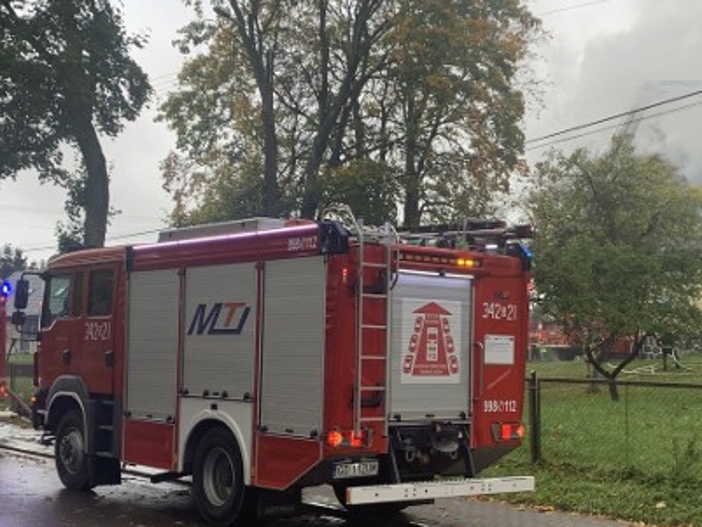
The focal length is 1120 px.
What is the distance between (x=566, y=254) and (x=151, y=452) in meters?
13.9

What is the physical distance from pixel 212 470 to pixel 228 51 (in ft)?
67.7

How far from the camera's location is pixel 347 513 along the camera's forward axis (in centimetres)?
1239

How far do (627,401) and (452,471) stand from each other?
4.04 m

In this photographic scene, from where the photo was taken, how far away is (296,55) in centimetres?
3054

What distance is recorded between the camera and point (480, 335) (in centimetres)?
1155

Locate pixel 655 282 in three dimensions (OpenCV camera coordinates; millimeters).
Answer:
(6604, 416, 24036)

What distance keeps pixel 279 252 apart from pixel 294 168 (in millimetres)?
20383

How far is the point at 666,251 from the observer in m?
27.3

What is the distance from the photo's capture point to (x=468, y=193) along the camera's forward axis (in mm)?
30320

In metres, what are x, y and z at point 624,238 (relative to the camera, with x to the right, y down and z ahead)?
(7.58, -0.68, 30.89)

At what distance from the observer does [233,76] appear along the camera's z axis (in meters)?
31.6

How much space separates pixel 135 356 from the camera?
13073 millimetres

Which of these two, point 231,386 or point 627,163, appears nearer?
point 231,386

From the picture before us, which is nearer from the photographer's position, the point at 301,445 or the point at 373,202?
the point at 301,445

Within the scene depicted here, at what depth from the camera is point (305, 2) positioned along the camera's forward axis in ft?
98.1

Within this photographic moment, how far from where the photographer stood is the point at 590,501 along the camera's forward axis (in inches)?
498

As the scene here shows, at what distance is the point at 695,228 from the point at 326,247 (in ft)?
98.6

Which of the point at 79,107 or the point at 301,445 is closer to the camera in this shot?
the point at 301,445

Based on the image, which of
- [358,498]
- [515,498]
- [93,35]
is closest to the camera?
[358,498]

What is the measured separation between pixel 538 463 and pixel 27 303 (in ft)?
24.2

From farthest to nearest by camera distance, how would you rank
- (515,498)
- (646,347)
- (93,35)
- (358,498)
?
(93,35), (646,347), (515,498), (358,498)

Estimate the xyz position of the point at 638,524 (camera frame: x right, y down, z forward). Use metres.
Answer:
(3.08, 2.80, 11.74)
